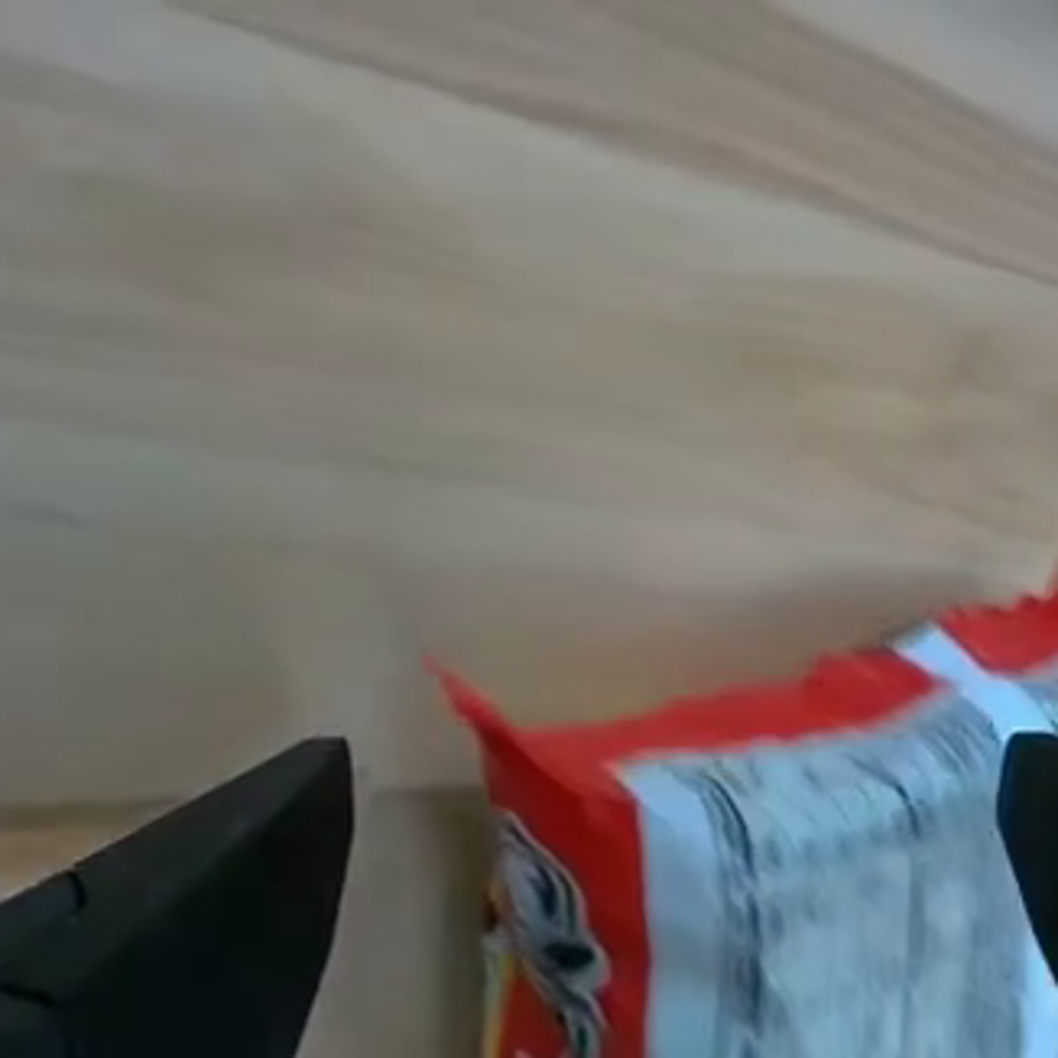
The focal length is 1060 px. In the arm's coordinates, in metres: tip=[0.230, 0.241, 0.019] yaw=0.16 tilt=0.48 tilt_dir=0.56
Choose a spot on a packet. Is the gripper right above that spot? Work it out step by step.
Packet: at (806, 910)
Where the gripper would land: (684, 777)
Offset right in the image ≈ 0.006 m
Offset up in the image ≈ -0.010 m
Image right, in the arm's axes = (cos(yaw), sin(yaw)) = (cos(0.16), sin(0.16)) = (0.987, 0.159)
Image up, in the arm's axes = (-sin(yaw), cos(yaw)) = (-0.159, 0.987)
Move = offset right × image right + offset up × image up = 0.006 × (0.987, 0.159) + (-0.010) × (-0.159, 0.987) = (0.008, -0.009) m
Target = tip + move = (0.230, 0.241) + (0.008, -0.009) = (0.238, 0.232) m
Length of the move = √(0.008² + (-0.009)²) = 0.012 m
Lined up (within 0.02 m)? 0.012 < 0.02, so yes
